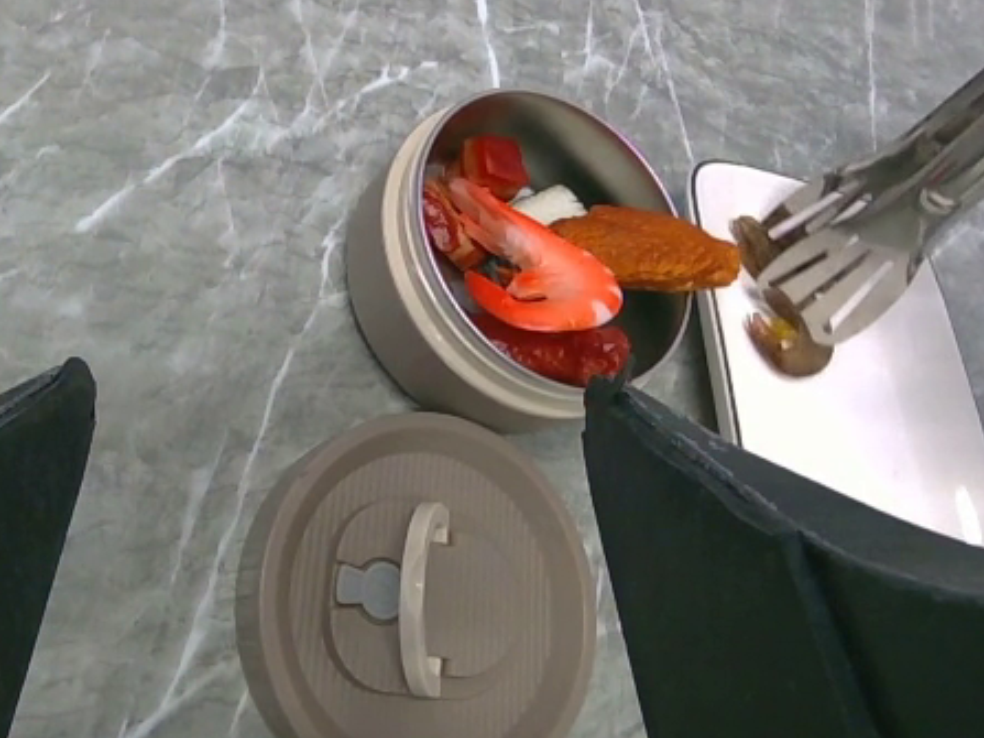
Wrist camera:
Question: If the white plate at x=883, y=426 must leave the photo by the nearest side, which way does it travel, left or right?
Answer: right

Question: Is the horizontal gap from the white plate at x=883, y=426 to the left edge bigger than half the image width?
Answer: yes

